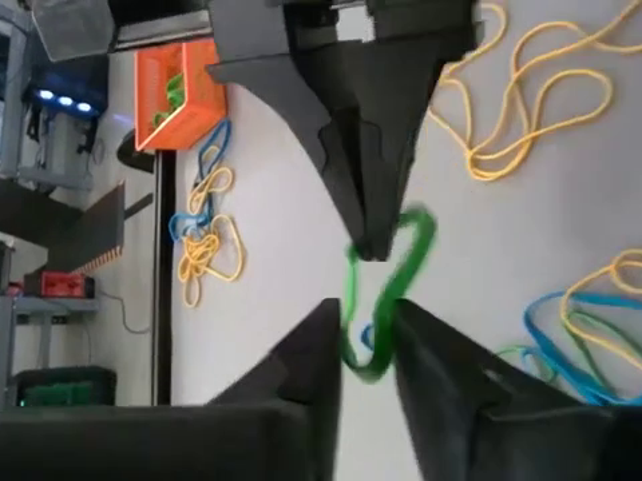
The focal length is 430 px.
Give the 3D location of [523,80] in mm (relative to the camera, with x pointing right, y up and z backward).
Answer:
(122, 96, -259)

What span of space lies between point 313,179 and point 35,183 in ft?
11.100

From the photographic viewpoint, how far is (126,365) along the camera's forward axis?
248.9cm

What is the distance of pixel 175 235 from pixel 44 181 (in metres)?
3.148

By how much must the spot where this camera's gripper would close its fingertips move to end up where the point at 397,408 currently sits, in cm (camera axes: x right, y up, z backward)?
(4.0, -9.3, -18.0)

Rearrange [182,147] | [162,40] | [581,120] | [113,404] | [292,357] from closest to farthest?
[292,357], [162,40], [581,120], [182,147], [113,404]

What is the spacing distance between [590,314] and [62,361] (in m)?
3.664

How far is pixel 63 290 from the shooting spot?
2.779 metres

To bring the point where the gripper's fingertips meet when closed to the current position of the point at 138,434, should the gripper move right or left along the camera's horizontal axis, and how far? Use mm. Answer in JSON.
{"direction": "left", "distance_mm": 26}

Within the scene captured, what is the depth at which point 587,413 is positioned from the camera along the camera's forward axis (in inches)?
1.39

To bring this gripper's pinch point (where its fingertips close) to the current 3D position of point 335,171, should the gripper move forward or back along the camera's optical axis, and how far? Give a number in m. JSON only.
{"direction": "forward", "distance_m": 0.025}

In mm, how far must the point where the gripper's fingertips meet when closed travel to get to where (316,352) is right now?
36

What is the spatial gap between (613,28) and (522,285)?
5.75 inches

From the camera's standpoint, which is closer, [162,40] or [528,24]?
[162,40]

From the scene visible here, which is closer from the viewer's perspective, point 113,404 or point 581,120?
point 581,120

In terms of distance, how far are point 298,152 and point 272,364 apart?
1.104ft

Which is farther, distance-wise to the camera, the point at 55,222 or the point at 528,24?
the point at 55,222

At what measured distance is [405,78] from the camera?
0.111 m

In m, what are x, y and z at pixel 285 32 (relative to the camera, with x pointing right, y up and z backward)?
(-0.009, 0.053, -0.111)

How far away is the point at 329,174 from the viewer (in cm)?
13.6

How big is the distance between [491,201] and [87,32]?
0.223 meters

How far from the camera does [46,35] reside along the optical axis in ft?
0.415

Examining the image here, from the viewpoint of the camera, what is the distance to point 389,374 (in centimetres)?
29.6

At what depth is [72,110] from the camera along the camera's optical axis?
3.223 meters

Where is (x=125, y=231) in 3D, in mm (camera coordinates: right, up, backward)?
(-1248, 56, -2757)

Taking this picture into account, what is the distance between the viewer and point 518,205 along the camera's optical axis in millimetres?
252

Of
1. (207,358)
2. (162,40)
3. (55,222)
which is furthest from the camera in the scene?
(55,222)
